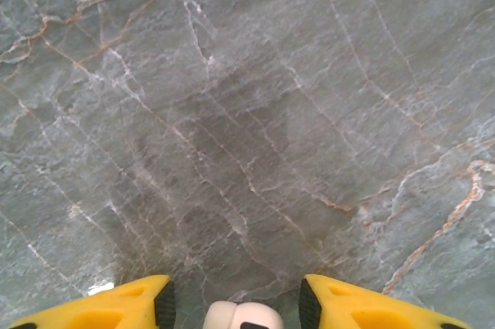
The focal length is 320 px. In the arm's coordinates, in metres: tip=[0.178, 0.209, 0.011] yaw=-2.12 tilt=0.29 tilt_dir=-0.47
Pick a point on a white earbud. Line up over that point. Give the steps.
White earbud: at (248, 328)
Going straight down, the gripper lands at: (237, 288)
Gap right in the picture ≈ 0.003 m
Gap up in the picture ≈ -0.005 m
Picture right, in the arm's axes = (cos(yaw), sin(yaw)) = (cos(-2.12), sin(-2.12)) = (-0.522, -0.853)
Picture up, in the arm's axes = (-sin(yaw), cos(yaw)) = (0.853, -0.522)
Move = gap right × picture right + gap up × picture up = 0.003 × (-0.522, -0.853) + (-0.005) × (0.853, -0.522) = (-0.006, 0.000) m
Goal = tip + move = (0.178, 0.209) + (-0.006, 0.000) = (0.172, 0.209) m
Length of the move = √((-0.006)² + 0.000²) = 0.006 m
Lined up before the move (within 0.02 m)? 0.006 < 0.02, so yes
